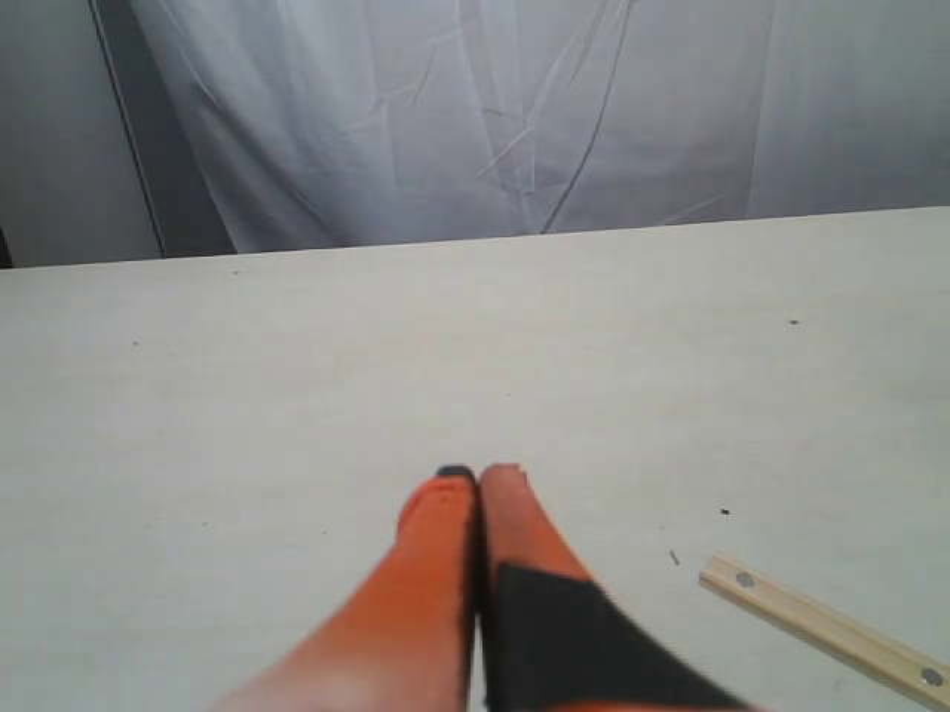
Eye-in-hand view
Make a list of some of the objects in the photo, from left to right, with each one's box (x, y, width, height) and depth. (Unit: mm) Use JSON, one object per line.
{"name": "white plastic sheet", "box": [137, 0, 813, 251], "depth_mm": 839}
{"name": "wooden stick", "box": [701, 556, 249, 156], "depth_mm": 294}

